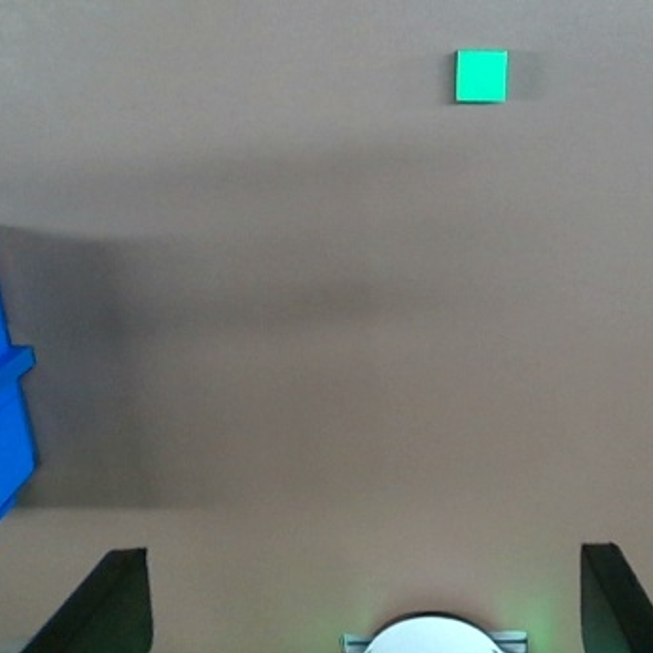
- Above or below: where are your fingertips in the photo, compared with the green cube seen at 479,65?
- The fingertips appear below the green cube seen at 479,65 in the photo.
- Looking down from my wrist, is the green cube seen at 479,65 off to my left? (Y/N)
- N
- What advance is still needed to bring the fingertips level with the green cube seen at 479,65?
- Close to 378 millimetres.
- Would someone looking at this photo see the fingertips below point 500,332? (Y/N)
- Y.
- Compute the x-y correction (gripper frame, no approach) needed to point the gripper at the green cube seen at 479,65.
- Shift 60 millimetres to the right and 177 millimetres up.
